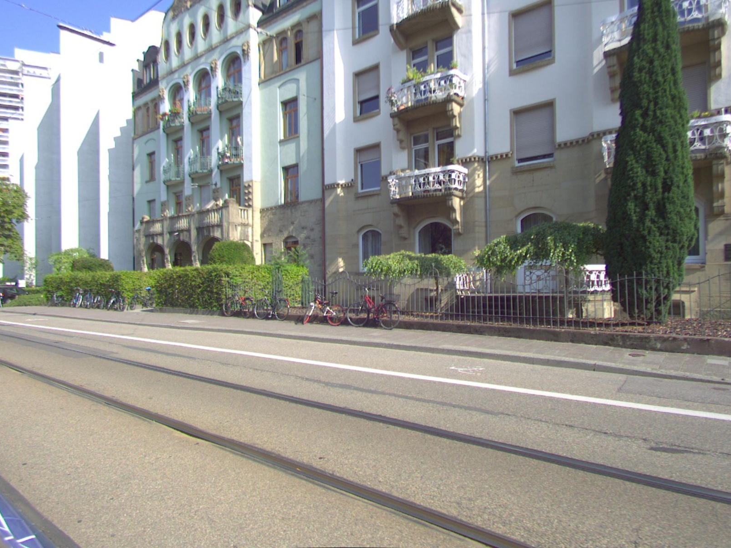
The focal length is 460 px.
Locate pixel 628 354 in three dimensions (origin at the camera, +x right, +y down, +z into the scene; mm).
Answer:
(4974, 1470, 8803)

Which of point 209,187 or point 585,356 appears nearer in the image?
point 585,356

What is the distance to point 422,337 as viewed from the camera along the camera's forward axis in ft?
36.4

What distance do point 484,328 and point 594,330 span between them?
2318 millimetres

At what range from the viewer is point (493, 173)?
17.2 meters

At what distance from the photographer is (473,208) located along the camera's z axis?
17.3 m

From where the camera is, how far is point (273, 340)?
12.0 meters

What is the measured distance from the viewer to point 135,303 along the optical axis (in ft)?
74.7

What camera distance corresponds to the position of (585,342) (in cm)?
966

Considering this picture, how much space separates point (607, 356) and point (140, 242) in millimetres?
33238

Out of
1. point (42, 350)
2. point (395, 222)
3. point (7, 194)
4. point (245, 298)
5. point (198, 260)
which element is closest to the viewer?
point (42, 350)

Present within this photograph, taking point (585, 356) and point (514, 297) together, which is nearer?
point (585, 356)

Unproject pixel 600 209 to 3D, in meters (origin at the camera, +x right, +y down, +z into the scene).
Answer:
(7.43, -2.00, 14.72)

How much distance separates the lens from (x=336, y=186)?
21.6m

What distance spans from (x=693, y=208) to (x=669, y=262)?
1.13 meters

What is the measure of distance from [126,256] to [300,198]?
24011mm

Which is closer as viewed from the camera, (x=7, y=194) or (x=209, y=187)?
(x=209, y=187)

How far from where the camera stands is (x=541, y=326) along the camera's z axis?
10699mm

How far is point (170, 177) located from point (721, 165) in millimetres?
29113

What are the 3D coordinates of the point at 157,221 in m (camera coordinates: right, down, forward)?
(-13.04, -3.21, 28.19)

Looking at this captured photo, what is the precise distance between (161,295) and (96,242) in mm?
30183

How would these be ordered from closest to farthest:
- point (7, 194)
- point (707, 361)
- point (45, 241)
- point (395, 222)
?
point (707, 361) < point (395, 222) < point (7, 194) < point (45, 241)

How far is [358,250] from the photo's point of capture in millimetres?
21312
